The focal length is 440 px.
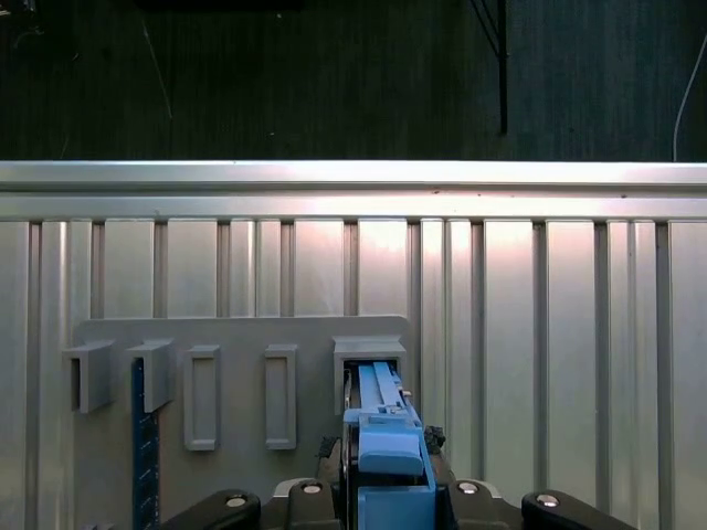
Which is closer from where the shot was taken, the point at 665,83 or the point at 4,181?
the point at 4,181

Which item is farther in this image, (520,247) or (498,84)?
(498,84)

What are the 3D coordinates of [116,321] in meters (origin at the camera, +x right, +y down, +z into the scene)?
(-0.144, 0.032, 0.264)

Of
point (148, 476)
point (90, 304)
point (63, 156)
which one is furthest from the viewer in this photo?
point (63, 156)

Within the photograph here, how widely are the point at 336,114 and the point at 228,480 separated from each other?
988 mm

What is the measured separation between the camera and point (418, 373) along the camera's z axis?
0.897ft

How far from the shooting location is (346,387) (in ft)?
0.72

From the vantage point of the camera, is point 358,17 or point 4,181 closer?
point 4,181

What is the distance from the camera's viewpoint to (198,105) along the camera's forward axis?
1.10 m

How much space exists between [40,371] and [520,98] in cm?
115.3

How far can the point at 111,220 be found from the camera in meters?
0.27

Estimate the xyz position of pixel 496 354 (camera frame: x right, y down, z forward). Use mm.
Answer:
(90, 53, 273)

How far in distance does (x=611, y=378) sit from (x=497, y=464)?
90 mm

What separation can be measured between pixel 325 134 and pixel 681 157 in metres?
0.92

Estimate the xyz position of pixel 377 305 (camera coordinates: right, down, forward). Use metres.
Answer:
(0.015, 0.022, 0.272)

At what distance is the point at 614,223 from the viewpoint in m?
0.28

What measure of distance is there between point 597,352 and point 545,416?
52mm

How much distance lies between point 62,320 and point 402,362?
0.693 ft

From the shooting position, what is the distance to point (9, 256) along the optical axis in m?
0.27

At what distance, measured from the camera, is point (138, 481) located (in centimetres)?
23.9

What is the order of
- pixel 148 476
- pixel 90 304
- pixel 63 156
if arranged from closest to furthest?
pixel 148 476
pixel 90 304
pixel 63 156

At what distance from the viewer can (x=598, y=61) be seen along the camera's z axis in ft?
3.64

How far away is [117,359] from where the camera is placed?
0.26 meters
